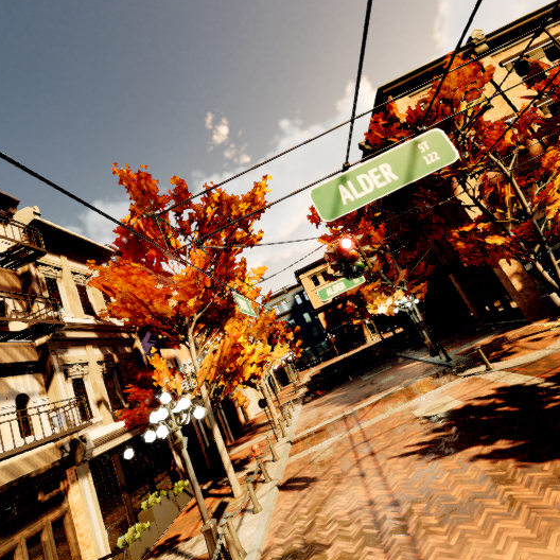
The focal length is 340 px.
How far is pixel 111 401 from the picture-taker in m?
12.6

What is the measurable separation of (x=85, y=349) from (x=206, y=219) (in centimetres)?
635

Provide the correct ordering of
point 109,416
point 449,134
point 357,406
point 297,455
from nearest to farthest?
point 109,416 < point 297,455 < point 449,134 < point 357,406

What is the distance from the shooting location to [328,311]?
55594 mm

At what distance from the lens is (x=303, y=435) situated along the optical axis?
15810mm

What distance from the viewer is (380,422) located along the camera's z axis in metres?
12.5

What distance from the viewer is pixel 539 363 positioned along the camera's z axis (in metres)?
10.9

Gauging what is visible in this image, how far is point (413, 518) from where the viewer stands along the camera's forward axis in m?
6.39

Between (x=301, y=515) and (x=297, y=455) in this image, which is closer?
(x=301, y=515)

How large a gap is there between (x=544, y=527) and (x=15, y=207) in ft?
52.0

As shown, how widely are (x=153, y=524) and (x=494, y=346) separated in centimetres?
1439

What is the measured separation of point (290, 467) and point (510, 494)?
799 centimetres

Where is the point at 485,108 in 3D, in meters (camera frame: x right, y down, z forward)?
(3.38, -2.84, 5.48)

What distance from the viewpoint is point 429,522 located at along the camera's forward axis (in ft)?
19.9

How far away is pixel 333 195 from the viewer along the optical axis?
3944 mm

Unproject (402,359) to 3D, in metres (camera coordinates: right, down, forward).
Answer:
(8.29, 5.27, 23.70)

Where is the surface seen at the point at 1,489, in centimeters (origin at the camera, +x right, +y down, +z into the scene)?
(-596, 444, 745)

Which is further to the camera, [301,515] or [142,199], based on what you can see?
[142,199]

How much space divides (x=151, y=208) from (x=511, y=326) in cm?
1750

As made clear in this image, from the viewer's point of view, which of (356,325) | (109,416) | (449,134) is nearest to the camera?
(109,416)

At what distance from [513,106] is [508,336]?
1193 centimetres

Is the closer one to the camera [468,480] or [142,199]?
[468,480]

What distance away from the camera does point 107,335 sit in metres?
13.3
